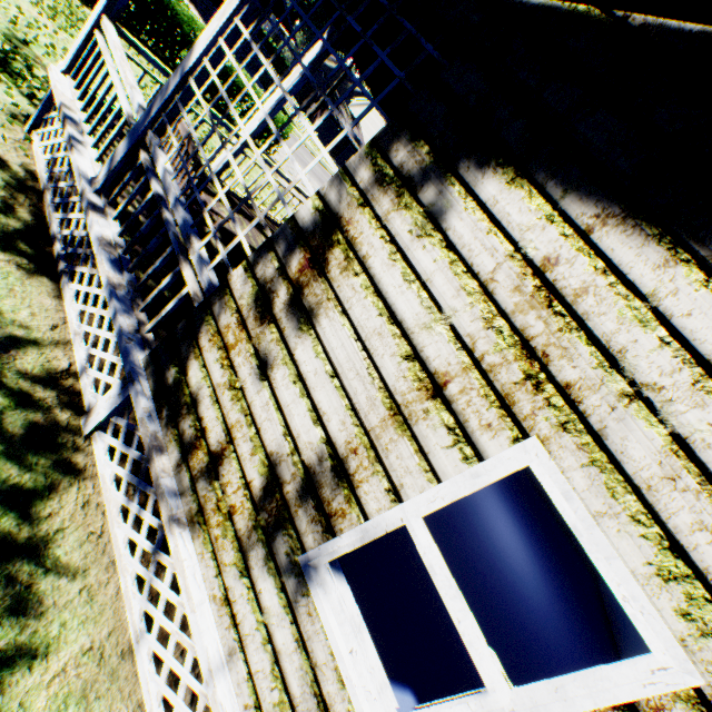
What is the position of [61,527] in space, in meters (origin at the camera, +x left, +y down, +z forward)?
(2.48, 1.45, 3.00)

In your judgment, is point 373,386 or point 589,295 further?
point 373,386

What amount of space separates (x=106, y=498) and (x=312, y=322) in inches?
109

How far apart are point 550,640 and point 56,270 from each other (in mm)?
11123

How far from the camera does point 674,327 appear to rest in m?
1.53

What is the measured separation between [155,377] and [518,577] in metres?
9.14

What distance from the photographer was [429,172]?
2.15 metres

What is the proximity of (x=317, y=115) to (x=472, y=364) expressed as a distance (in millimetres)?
53989

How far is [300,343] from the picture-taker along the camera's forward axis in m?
2.44

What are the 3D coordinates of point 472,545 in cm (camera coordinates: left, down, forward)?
(-236, 385, 722)

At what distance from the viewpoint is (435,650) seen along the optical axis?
14.4 feet

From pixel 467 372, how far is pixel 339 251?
3.81 ft

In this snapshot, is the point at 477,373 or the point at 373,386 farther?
the point at 373,386

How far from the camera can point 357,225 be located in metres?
2.35

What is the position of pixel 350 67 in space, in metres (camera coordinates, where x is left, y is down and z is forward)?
(0.51, -29.60, 36.50)

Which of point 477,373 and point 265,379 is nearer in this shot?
point 477,373

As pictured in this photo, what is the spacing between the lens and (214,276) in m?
3.13

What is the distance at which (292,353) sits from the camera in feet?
8.09

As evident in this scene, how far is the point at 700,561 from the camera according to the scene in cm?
140

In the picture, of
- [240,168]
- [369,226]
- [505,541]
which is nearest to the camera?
[369,226]

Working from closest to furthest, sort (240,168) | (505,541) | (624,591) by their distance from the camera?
(624,591)
(505,541)
(240,168)

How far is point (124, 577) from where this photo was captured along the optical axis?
3098 mm

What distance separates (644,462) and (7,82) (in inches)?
360
